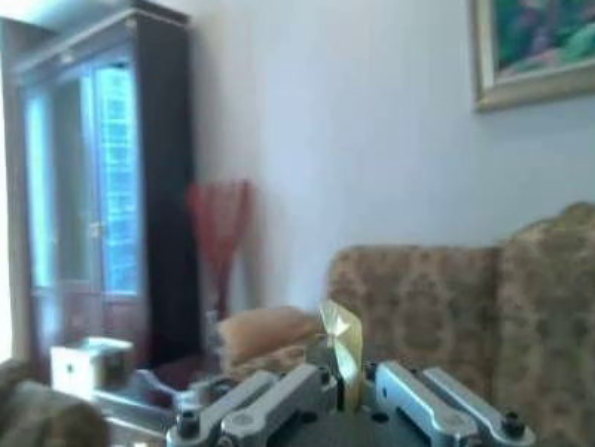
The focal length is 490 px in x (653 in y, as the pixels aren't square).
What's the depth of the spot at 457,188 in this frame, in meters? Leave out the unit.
2.12
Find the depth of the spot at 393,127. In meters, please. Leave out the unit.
2.30
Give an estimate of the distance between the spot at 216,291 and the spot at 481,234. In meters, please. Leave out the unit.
1.45
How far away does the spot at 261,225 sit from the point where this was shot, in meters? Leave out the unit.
2.82
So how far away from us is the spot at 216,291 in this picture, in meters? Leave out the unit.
2.77
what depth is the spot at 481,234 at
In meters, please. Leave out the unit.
2.06
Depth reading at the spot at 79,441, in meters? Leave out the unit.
1.54
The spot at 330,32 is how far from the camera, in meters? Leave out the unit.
2.49
